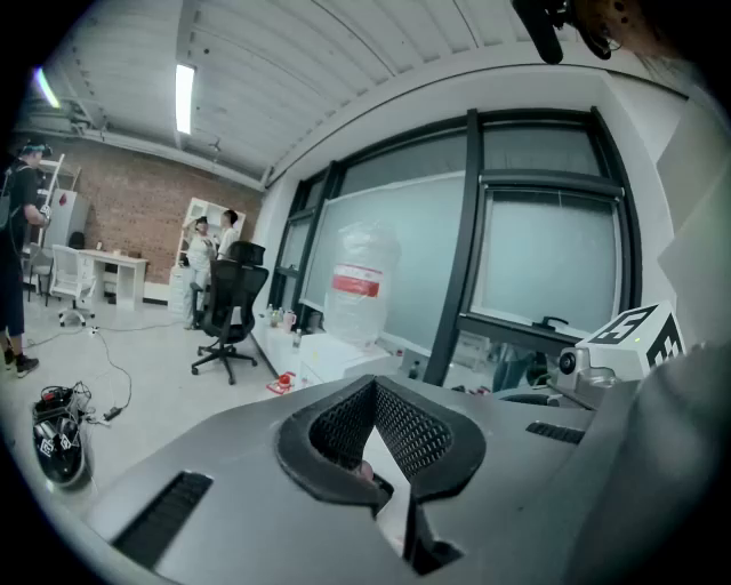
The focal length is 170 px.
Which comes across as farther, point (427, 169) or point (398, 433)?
point (427, 169)

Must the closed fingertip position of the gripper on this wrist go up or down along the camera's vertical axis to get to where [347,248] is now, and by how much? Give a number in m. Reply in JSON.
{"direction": "up", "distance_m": 0.216}

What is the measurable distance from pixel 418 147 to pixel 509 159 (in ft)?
2.814

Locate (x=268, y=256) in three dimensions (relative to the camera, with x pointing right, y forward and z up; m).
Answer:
(-1.574, 2.391, 0.545)

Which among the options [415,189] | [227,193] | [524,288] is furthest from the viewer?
[227,193]

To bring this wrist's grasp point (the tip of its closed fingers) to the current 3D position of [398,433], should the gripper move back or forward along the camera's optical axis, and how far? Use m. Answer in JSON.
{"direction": "back", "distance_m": 0.034}

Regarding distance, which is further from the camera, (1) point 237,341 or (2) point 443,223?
(1) point 237,341

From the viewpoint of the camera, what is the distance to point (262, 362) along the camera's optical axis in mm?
1673

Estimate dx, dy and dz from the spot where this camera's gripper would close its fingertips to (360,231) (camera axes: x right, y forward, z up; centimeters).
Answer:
(-4.9, 49.3, 27.3)

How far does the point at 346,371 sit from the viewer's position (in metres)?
0.536

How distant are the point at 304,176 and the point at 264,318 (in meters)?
2.251

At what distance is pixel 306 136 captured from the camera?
179.2cm

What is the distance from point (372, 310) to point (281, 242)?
97.92 inches

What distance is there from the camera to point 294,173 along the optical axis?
230.3cm

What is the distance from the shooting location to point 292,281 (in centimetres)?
236.9

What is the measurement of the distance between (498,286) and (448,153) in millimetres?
1148

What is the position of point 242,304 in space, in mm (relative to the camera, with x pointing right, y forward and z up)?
(-1115, 1288, -108)

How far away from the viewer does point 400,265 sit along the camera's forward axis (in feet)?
3.920

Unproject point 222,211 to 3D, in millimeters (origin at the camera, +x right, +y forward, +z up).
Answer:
(-2676, 2352, 1436)

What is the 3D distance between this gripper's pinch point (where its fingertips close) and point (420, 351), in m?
1.008

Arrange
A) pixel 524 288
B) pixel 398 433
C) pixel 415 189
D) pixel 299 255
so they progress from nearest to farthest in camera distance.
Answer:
1. pixel 398 433
2. pixel 524 288
3. pixel 415 189
4. pixel 299 255

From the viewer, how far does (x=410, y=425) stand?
0.070 meters

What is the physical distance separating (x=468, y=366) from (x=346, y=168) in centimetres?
245.1

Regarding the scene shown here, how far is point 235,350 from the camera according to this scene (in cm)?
167.8

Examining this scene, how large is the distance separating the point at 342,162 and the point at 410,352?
90.54 inches

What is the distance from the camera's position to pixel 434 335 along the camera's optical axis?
98.7cm

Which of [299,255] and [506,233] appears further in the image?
[299,255]
